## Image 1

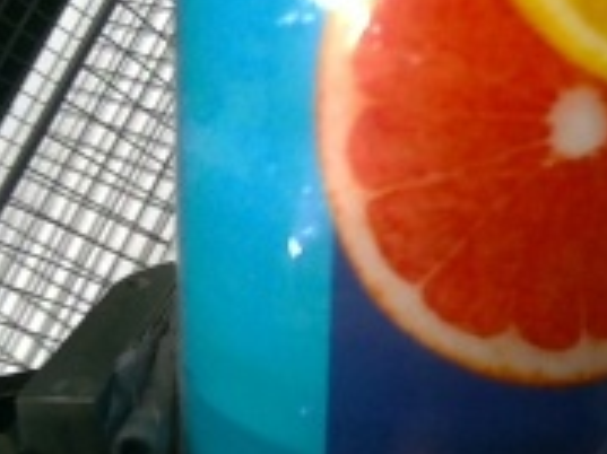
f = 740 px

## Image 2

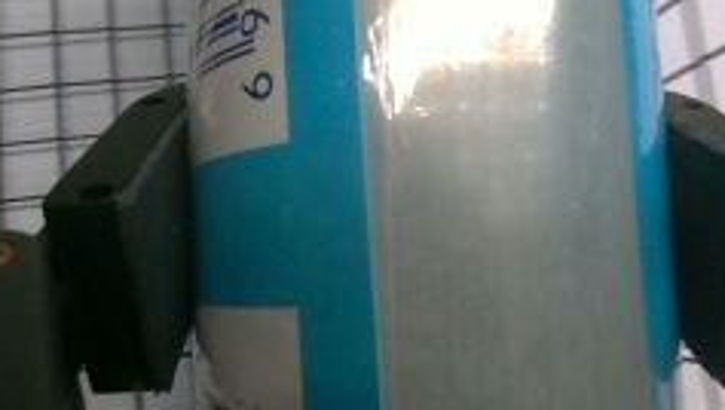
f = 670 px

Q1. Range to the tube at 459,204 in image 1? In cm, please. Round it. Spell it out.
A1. five centimetres

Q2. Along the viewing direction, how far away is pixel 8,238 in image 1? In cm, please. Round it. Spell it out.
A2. thirty-seven centimetres

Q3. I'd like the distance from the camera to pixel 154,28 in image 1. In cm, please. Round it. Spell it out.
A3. thirty-seven centimetres

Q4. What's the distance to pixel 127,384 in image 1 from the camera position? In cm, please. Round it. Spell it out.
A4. seven centimetres

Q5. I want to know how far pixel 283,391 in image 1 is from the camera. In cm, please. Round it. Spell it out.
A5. six centimetres

